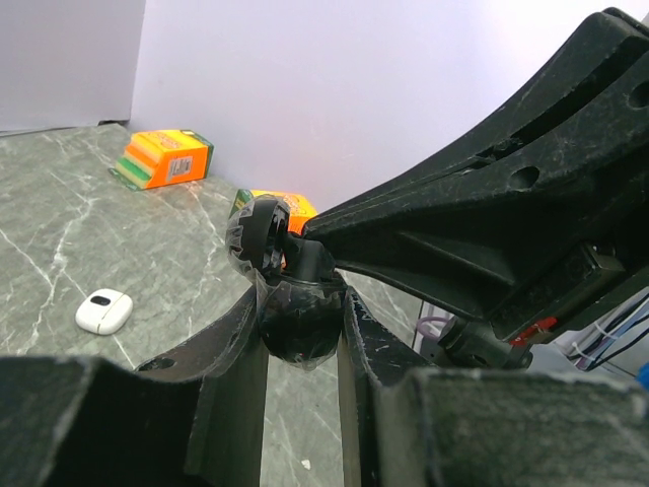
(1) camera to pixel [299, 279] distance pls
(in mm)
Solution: Its depth is about 107 millimeters.
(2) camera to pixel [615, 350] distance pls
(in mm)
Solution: Its depth is about 660 millimeters.
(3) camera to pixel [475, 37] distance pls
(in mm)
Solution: Its depth is about 591 millimeters.
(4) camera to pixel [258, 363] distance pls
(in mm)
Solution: Its depth is about 113 millimeters.
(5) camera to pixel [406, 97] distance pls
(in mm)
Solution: Its depth is about 657 millimeters.
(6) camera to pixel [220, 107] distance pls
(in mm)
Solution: Its depth is about 778 millimeters.
